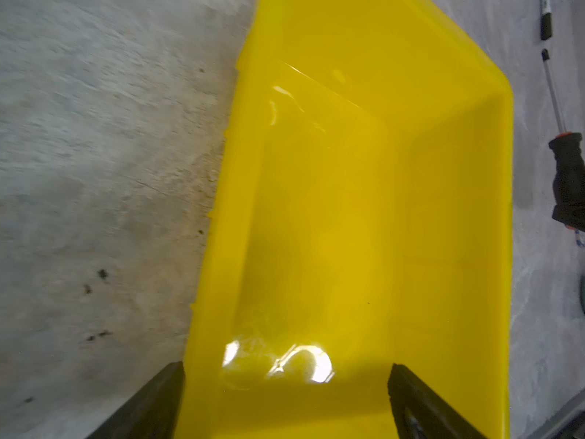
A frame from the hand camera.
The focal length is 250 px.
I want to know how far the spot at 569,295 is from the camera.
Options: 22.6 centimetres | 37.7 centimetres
37.7 centimetres

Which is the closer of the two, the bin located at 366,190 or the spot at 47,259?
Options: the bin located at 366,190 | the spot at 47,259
the spot at 47,259

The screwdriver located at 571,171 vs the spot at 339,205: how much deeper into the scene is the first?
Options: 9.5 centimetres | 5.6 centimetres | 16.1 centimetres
9.5 centimetres

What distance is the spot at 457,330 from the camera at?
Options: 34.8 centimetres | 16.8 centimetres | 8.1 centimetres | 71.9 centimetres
16.8 centimetres

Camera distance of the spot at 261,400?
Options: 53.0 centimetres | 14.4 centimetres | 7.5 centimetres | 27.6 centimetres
14.4 centimetres

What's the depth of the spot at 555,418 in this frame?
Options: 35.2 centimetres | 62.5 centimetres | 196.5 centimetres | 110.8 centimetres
35.2 centimetres

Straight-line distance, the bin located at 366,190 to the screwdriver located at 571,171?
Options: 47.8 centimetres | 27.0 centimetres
27.0 centimetres

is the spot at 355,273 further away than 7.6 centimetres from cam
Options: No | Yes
Yes

